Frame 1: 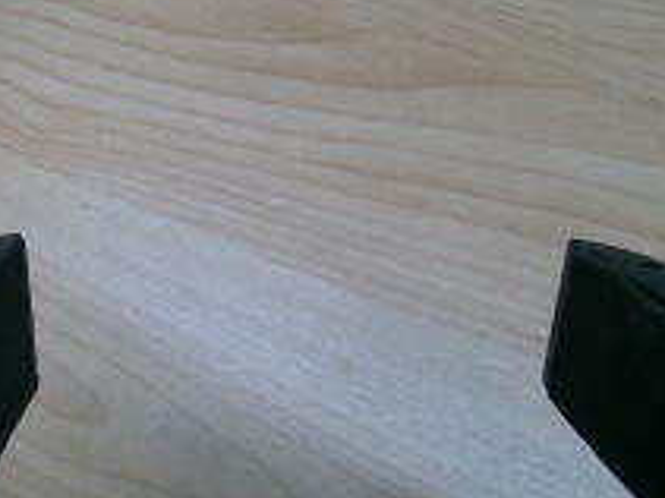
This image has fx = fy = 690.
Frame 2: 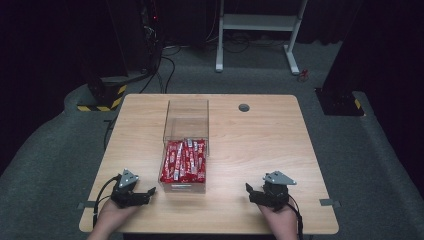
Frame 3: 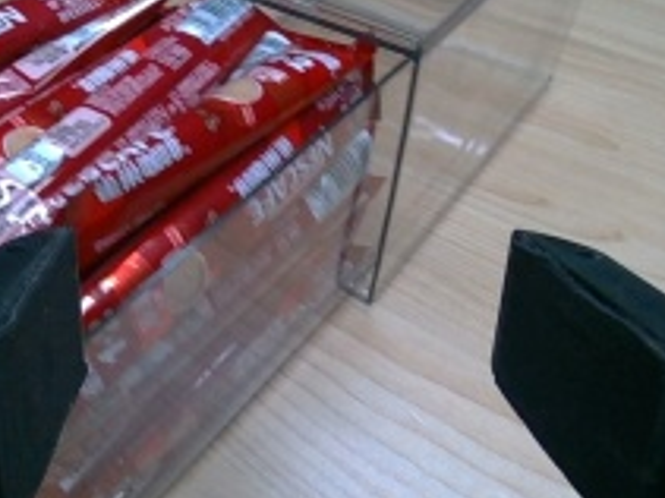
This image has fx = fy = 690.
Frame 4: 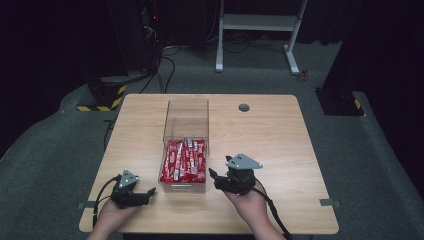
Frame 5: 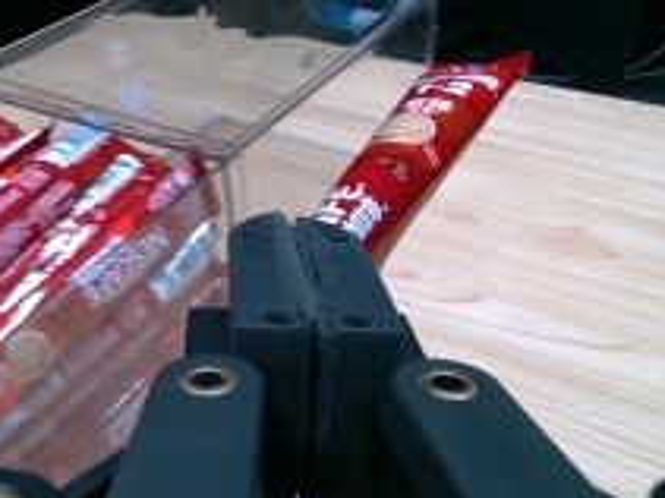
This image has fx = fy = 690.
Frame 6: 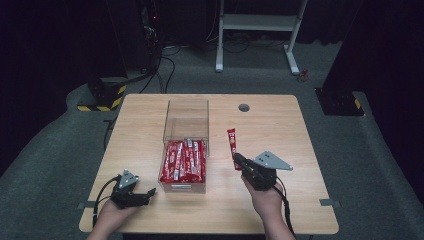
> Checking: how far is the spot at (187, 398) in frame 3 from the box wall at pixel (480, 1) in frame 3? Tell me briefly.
Roughly 5.7 in in a straight line.
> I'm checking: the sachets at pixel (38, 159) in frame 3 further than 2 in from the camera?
yep
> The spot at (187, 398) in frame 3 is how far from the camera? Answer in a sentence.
That's 7.4 in.
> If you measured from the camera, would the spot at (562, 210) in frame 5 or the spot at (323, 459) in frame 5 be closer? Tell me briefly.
The spot at (323, 459) in frame 5, it seems.
